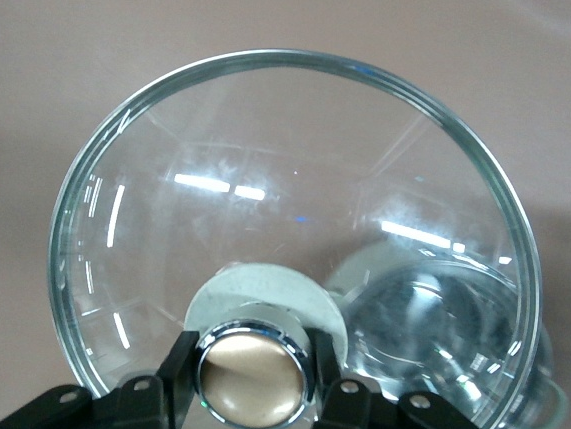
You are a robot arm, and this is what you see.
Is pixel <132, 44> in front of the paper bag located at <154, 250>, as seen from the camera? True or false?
This photo doesn't show any paper bag.
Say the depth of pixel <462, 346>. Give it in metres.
I'd say 0.215 m.
